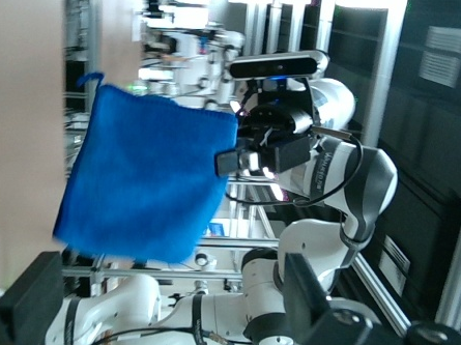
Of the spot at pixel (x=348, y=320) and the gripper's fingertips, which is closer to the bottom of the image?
The spot at pixel (x=348, y=320) is nearer the bottom of the image than the gripper's fingertips.
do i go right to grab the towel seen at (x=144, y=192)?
nope
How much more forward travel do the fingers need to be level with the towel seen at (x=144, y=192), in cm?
Estimated 19.5 cm.
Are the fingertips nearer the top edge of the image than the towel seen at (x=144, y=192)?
Nope.
